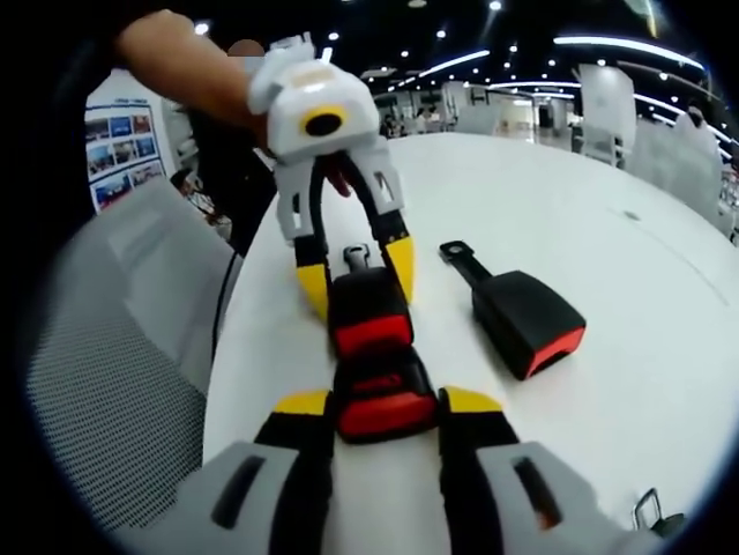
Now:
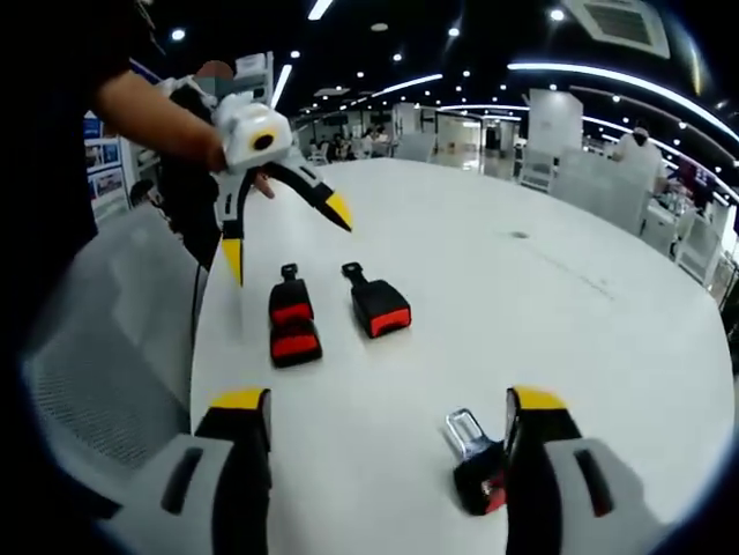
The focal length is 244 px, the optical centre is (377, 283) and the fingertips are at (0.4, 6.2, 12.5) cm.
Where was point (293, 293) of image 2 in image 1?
[374, 294]
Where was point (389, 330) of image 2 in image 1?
[550, 362]
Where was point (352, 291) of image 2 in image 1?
[476, 292]
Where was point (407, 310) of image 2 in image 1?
[582, 329]
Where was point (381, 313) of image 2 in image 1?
[546, 338]
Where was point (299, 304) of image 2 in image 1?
[388, 318]
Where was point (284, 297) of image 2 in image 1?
[357, 303]
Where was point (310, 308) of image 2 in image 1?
[408, 323]
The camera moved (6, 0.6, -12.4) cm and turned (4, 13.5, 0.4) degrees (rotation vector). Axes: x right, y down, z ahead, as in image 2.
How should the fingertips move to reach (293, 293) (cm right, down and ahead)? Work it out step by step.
Same point in image 1: (374, 294)
Lens distortion: too large to triangulate
Depth by eye ≈ 27.3 cm
Right of the camera ≈ -9.8 cm
Down from the camera ≈ 1.2 cm
From the fingertips = (right, down, depth) - fingertips = (-9.8, 1.2, 27.3) - (0.4, 6.2, 12.5) = (-10.2, -5.0, 14.8) cm
Is that point where the fingertips would close? no
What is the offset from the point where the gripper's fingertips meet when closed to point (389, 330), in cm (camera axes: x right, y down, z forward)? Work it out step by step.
Same point in image 1: (550, 362)
Lens distortion: too large to triangulate
Depth by eye ≈ 25.4 cm
Right of the camera = (x - centre x) · depth / focal length = (389 - 377) · 25.4 / 244 = 1.2 cm
Down from the camera = (y - centre y) · depth / focal length = (330 - 283) · 25.4 / 244 = 4.9 cm
From the fingertips = (right, down, depth) - fingertips = (1.2, 4.9, 25.4) - (0.4, 6.2, 12.5) = (0.8, -1.3, 12.9) cm
Is that point where the fingertips would close? no
